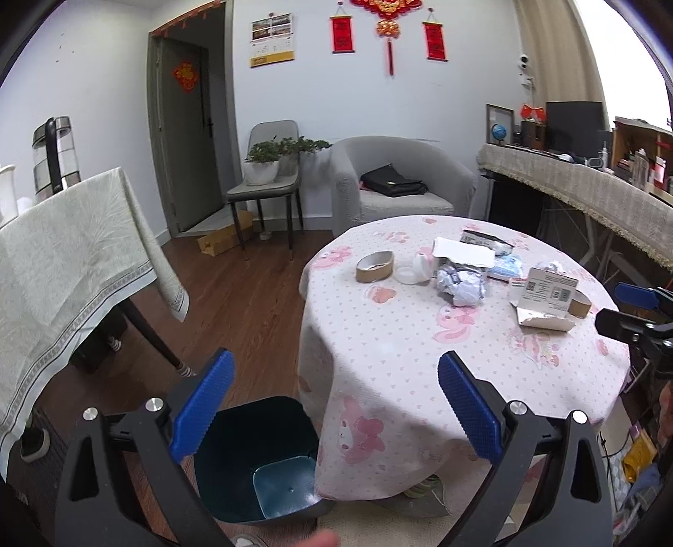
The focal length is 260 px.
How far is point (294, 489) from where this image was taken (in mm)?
467

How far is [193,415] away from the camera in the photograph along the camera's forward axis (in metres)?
0.067

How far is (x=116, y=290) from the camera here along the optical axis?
0.418 meters

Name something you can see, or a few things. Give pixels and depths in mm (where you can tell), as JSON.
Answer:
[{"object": "dark teal bin", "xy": [257, 459], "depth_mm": 513}, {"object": "green cloth", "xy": [63, 261]}, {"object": "long sideboard", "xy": [589, 198]}, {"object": "grey armchair", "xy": [406, 152], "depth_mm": 1416}, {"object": "kettle", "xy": [55, 156]}, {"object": "plant", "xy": [263, 152], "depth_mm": 1241}]

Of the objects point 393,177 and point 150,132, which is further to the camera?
point 150,132

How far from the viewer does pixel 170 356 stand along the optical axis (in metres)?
0.678

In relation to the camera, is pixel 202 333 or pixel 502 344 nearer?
pixel 502 344

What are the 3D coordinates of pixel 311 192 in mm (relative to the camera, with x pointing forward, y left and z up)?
(1755, 157, 609)

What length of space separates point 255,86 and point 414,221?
1648 mm

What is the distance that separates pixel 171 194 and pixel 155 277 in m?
1.923

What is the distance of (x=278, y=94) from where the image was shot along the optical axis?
54.84 inches

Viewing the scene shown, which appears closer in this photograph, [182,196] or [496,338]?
[496,338]

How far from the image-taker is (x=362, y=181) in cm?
145.2

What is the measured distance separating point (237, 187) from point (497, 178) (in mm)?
1619

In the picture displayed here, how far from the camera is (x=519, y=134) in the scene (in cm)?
124.4

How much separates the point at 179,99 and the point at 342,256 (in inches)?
101.15

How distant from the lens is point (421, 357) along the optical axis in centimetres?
20.4

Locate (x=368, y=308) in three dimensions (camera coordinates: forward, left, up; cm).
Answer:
(26.6, -3.5, -3.1)
